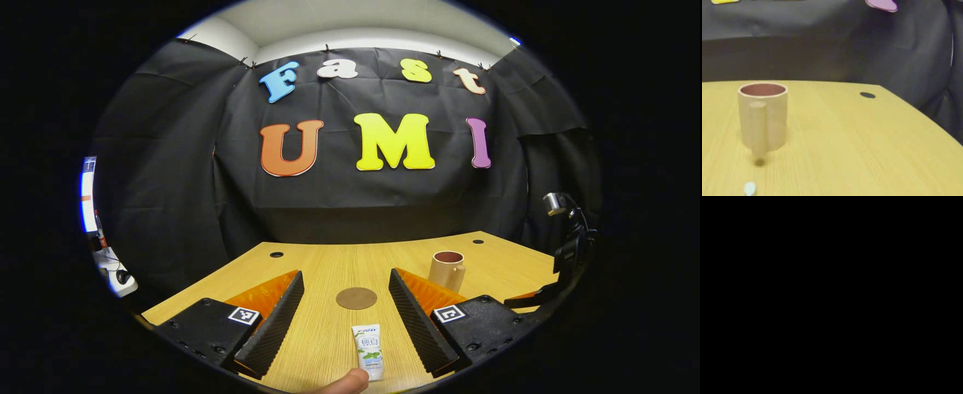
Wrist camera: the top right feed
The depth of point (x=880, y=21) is 0.695 m.
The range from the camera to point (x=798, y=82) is 0.684 m.
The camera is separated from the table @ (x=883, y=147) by 0.337 m.
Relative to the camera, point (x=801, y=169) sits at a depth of 0.243 m.
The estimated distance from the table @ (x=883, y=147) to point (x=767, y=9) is 0.606 m.
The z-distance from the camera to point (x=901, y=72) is 0.807 m.
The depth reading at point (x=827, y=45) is 0.683 m.
